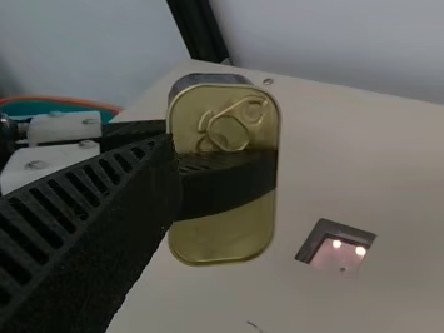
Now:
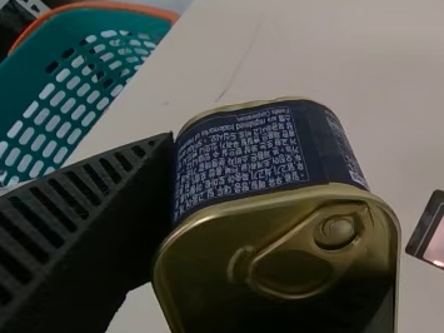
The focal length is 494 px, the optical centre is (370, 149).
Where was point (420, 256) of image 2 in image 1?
[306, 266]
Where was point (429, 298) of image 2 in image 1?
[310, 294]
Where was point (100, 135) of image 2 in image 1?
hidden
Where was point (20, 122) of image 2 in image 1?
out of view
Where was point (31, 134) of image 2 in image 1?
out of view
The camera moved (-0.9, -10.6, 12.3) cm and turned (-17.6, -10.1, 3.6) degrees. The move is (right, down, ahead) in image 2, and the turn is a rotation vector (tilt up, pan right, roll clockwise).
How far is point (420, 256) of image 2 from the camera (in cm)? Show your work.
Match in image 1: (306, 266)
Lens distortion: small
With the camera's turn undone = (306, 266) rotated by (17.6, 10.1, -3.6) degrees = (397, 112)
Parallax in y = 112 − 256 = -144 px
Pixels from centre = 112 − 149 = -37 px
Depth = (focal length × move down − pixels from centre × move ahead) / parallax = (494 × (-10.6) − (-37) × 12.3) / (-144) = (-5236.4 − (-455.1)) / (-144) = -4781.3 / (-144) = 33.2 cm
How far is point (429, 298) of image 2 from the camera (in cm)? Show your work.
Match in image 1: (310, 294)
Lens distortion: small
With the camera's turn undone = (310, 294) rotated by (17.6, 10.1, -3.6) degrees = (403, 138)
Parallax in y = 138 − 298 = -160 px
Pixels from centre = 138 − 149 = -11 px
Depth = (focal length × move down − pixels from centre × move ahead) / parallax = (494 × (-10.6) − (-11) × 12.3) / (-160) = (-5236.4 − (-135.3)) / (-160) = -5101.1 / (-160) = 31.9 cm
